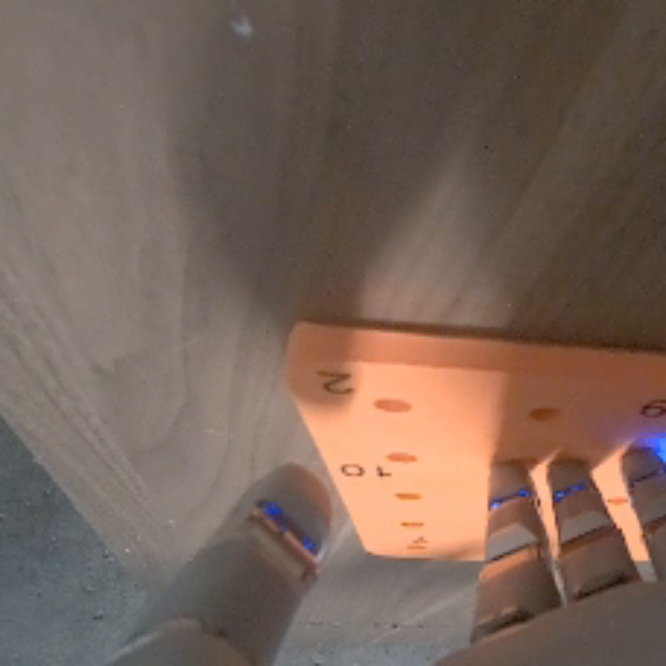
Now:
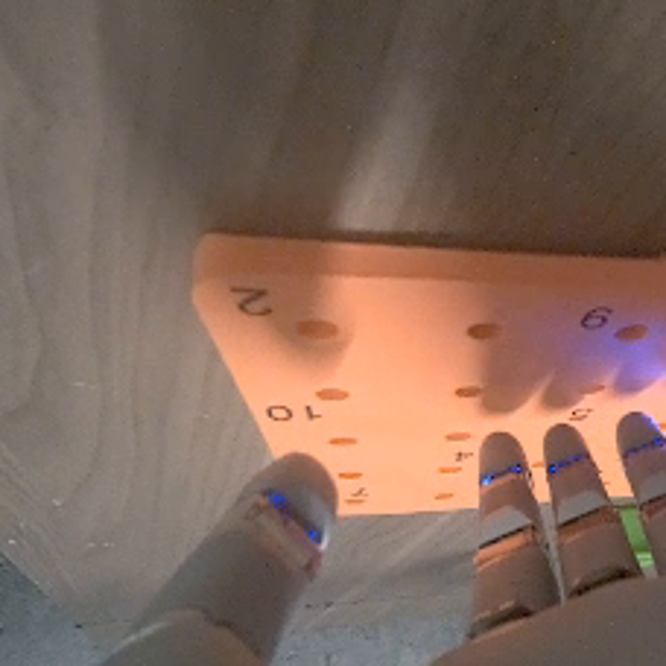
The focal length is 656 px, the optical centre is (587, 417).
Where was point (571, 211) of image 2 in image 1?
out of view
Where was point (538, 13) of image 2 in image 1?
out of view
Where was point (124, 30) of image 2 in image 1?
[302, 168]
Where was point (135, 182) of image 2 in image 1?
[289, 280]
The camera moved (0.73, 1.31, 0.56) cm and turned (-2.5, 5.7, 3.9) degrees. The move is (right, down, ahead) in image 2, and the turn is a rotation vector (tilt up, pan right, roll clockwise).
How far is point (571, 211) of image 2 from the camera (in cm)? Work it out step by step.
Match in image 1: out of view, so can't triangulate
Estimated depth ≈ 14.6 cm
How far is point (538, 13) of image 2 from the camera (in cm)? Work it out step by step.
Match in image 1: out of view, so can't triangulate
Estimated depth ≈ 10.0 cm
